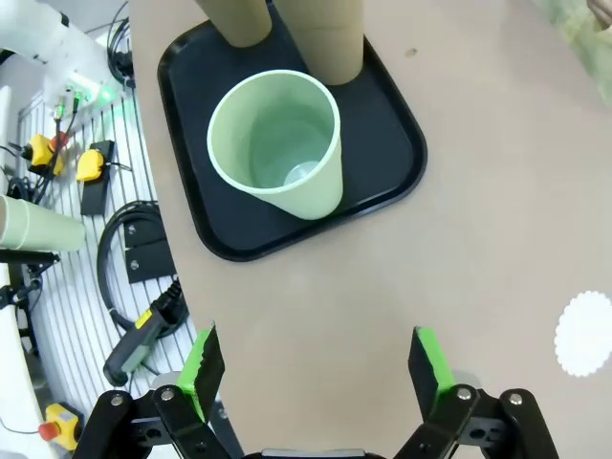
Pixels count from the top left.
Give an estimate of the distance between the point at (330, 434) and the coaster near (585, 333). Report lengths in centimetres. Answer in JSON. -> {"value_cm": 31.0}
How far is the mint cup near (278, 143) from where the picture was taken, in centimetres? Answer in JSON. -> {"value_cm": 30.4}
I'd like the distance from the camera to the point at (441, 212). Report lengths in centimetres. Answer in JSON. -> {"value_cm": 33.7}
How far is the mint cup near (278, 143) away from the tray near (382, 183), in centimetres? Answer in JSON. -> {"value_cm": 11.6}
What's the camera depth reading for the tray near (382, 183), in centimetres? Answer in JSON. -> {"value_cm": 34.8}
What distance separates the coaster near (585, 333) from the camera, in centimetres? Answer in JSON. -> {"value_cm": 28.9}
Is it more than 76 centimetres from the camera to the point at (404, 205)? Answer in JSON. -> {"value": false}
